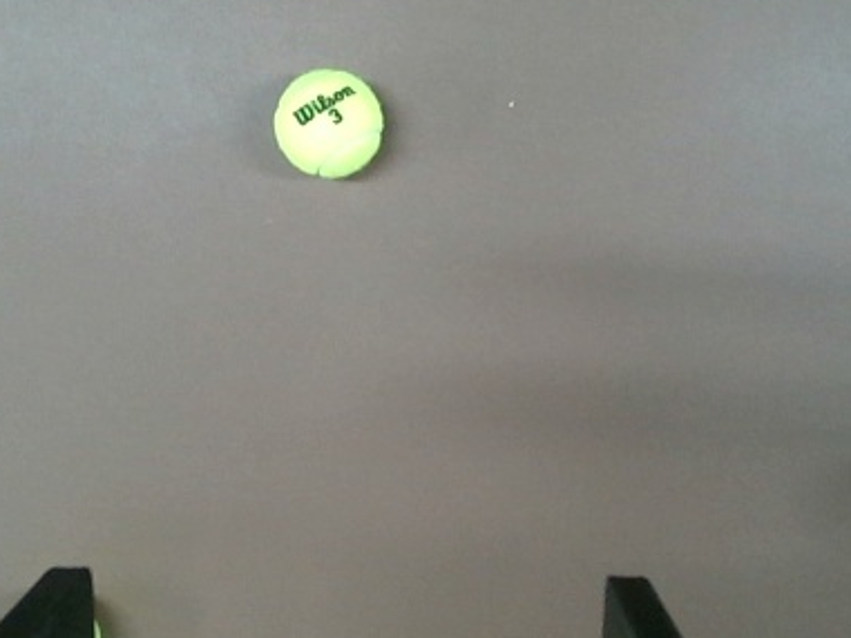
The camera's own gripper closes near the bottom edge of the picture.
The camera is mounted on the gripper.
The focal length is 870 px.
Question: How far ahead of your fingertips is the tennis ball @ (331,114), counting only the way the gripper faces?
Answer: Approximately 0.376 m.

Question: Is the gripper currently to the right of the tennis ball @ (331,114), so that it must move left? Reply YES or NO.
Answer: YES.

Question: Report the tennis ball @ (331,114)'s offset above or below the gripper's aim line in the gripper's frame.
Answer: 0.141 m up.

